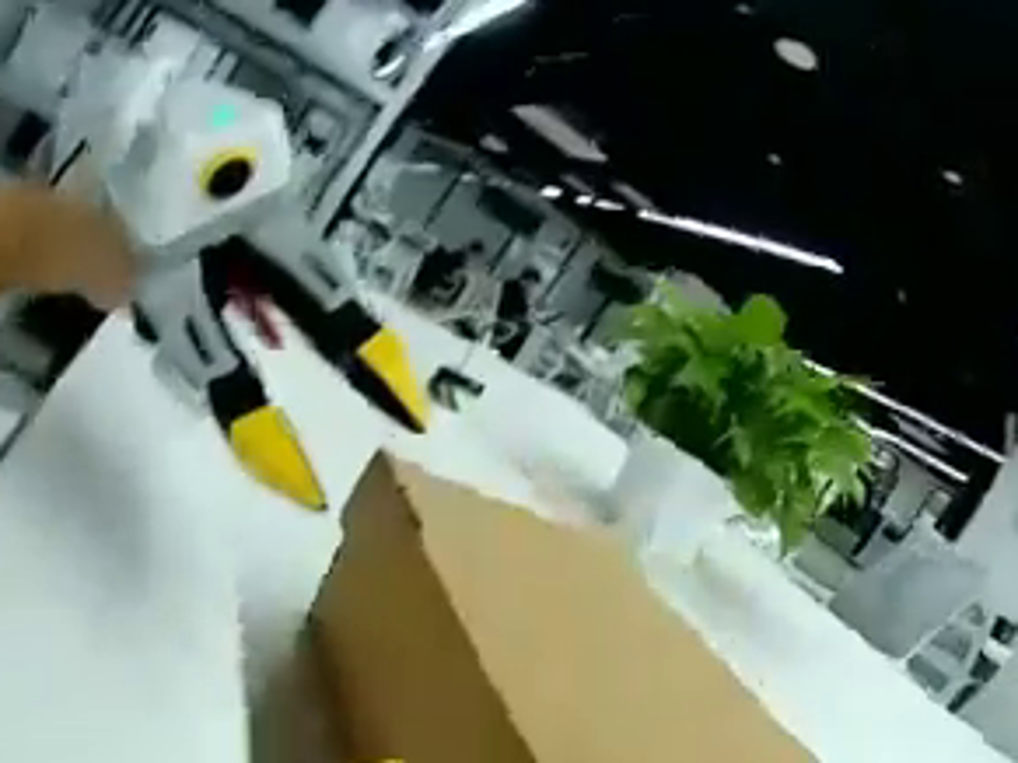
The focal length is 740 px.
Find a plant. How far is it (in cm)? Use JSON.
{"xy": [718, 383], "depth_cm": 82.4}
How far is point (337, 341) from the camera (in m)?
0.30
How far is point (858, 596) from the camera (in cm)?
207.0
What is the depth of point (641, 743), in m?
0.20
